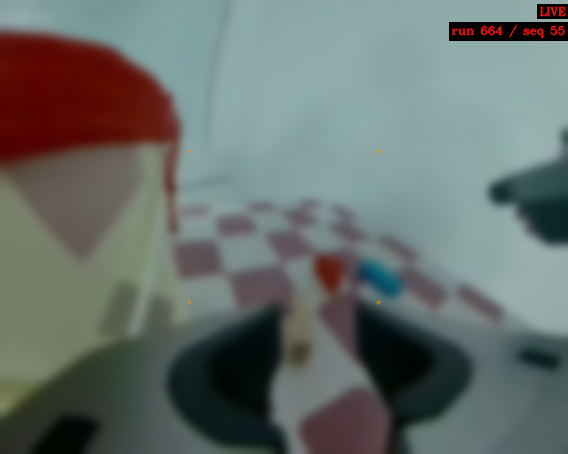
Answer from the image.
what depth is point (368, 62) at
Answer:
0.508 m
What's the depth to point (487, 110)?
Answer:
0.338 m
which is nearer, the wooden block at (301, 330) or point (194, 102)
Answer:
the wooden block at (301, 330)
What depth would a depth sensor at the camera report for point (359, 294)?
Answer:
0.228 m
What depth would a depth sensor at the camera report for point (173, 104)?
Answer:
0.520 m
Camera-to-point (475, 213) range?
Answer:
0.462 m
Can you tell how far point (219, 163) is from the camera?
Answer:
0.713 m
